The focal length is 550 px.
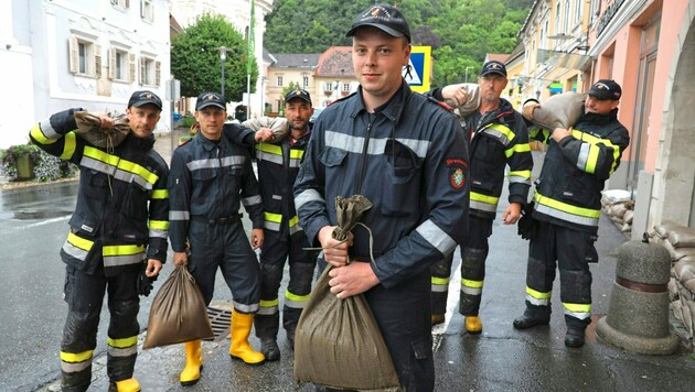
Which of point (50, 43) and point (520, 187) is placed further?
point (50, 43)

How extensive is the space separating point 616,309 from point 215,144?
3449mm

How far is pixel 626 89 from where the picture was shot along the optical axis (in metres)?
11.2

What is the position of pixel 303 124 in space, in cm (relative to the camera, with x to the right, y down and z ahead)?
(-34, -56, 430)

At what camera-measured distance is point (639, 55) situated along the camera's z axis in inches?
427

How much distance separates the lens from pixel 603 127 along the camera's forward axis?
4363 millimetres

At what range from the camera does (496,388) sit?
3736 millimetres

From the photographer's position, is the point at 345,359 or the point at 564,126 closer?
the point at 345,359

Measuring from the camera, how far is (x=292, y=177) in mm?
4230

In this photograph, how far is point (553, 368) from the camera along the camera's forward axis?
403 cm

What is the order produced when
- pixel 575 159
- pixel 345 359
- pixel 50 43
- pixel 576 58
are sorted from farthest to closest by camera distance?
pixel 50 43 → pixel 576 58 → pixel 575 159 → pixel 345 359

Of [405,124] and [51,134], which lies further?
[51,134]

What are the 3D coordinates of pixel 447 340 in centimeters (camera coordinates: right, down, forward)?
(81, 118, 447)

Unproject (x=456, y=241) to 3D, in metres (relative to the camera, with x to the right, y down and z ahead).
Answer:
(0.46, 0.19, 2.30)

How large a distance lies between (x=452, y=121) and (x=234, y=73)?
3885cm

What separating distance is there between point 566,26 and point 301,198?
23.1m

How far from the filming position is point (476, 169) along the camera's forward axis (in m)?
4.45

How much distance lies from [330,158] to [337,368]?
3.00 ft

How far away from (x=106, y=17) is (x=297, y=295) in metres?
24.2

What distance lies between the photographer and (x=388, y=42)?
7.56 feet

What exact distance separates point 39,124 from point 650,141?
7.62 m

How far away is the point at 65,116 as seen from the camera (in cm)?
326

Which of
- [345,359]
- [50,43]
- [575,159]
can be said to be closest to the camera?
[345,359]
